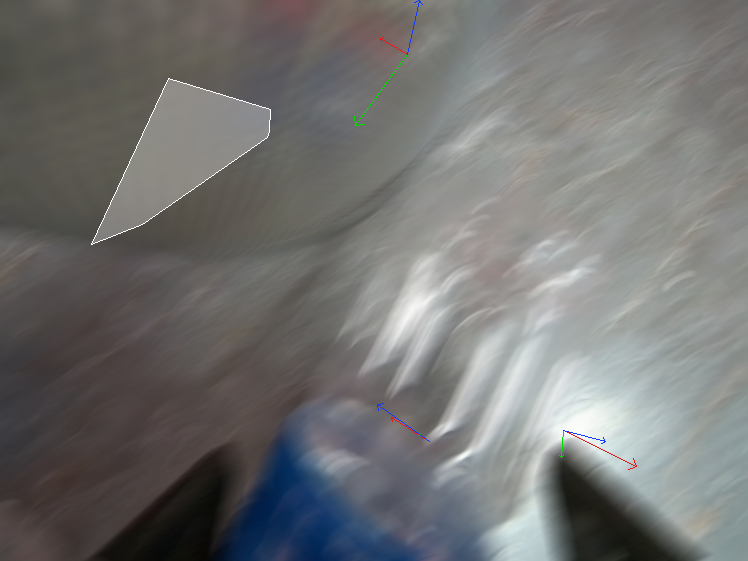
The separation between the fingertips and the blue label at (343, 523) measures 3.0 cm.
